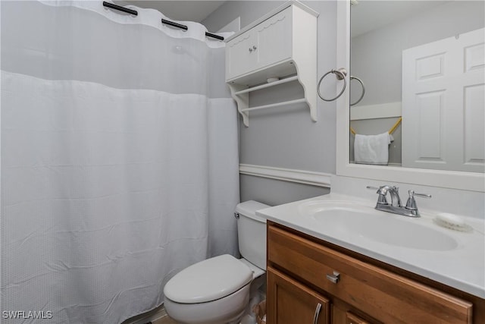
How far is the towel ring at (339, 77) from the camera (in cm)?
117.0
